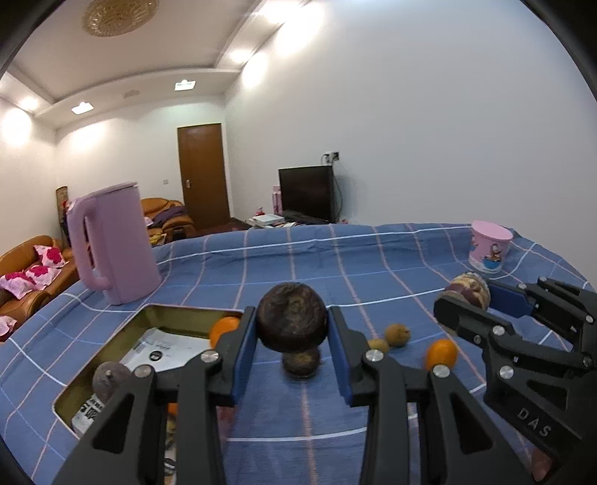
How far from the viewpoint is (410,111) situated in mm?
982

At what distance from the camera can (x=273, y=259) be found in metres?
0.44

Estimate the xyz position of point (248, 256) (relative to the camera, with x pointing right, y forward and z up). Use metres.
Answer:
(-0.085, 0.442, -0.002)

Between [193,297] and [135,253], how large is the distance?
146 mm

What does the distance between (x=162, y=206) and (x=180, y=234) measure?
2.871 feet

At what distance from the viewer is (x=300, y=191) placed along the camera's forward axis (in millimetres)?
1943

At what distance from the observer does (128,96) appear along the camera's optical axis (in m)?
2.41

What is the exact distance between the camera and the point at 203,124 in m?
3.63

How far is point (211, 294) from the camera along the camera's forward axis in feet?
1.19

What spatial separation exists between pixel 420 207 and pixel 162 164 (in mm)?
4098

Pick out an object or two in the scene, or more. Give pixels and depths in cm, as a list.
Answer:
- open tin box (187, 309): 24.5 cm
- pink kettle (112, 243): 30.8 cm
- dark brown round fruit (293, 315): 11.0 cm

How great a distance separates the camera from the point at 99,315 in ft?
0.96

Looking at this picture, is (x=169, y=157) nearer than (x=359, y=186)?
No

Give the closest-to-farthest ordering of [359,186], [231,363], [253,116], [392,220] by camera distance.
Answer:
[231,363] < [392,220] < [359,186] < [253,116]

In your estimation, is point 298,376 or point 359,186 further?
point 359,186

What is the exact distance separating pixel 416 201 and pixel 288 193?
1245 millimetres

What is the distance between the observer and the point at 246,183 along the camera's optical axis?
3.48m

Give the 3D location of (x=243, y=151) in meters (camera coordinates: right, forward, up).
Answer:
(-0.765, 3.273, 1.636)
